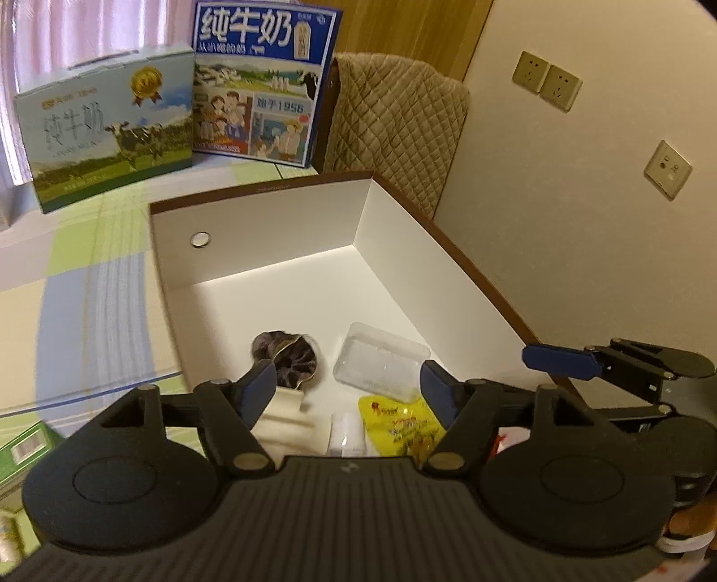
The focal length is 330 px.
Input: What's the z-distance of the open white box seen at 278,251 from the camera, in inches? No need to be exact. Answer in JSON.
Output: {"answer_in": 15}
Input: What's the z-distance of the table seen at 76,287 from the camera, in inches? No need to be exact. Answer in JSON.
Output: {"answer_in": 12}
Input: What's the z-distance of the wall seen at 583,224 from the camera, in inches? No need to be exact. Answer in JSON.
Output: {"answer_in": 24}
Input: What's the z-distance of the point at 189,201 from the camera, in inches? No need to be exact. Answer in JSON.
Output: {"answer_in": 11}
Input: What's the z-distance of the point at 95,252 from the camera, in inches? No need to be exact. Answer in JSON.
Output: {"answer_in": 13}
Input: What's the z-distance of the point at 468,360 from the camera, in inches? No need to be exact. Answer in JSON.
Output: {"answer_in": 12}
